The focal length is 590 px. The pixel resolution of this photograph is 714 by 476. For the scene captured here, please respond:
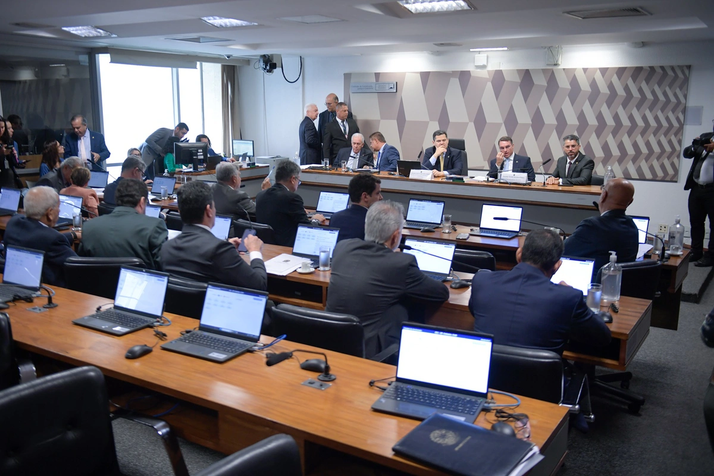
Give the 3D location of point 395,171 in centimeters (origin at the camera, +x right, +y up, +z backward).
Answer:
(50, 86, -766)

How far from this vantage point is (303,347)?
249cm

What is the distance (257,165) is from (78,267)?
6197mm

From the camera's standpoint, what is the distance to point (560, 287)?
8.00 feet

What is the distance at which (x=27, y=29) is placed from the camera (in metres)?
7.65

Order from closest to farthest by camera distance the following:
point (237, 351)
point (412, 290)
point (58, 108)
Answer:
point (237, 351)
point (412, 290)
point (58, 108)

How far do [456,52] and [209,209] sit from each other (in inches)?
281

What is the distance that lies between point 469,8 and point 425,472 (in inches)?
183

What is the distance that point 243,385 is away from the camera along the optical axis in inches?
83.8

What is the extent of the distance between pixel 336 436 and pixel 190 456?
1376 millimetres

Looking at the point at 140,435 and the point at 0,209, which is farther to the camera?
the point at 0,209

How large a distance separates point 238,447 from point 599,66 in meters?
8.04

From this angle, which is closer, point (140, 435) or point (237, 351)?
point (237, 351)

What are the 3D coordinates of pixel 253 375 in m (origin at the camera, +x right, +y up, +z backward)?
(-0.39, -0.52, -2.22)

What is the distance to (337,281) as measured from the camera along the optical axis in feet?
9.46

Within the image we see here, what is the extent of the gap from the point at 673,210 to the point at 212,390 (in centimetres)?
782

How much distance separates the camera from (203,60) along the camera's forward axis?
10.7 meters

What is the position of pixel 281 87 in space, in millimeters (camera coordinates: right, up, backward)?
(-1445, 2896, -11328)

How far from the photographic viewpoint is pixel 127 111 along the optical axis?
10.5m

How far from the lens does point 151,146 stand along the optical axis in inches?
377

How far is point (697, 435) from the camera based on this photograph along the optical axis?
10.0 ft

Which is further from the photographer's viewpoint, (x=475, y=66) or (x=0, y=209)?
(x=475, y=66)

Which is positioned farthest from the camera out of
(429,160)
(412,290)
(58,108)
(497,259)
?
(58,108)
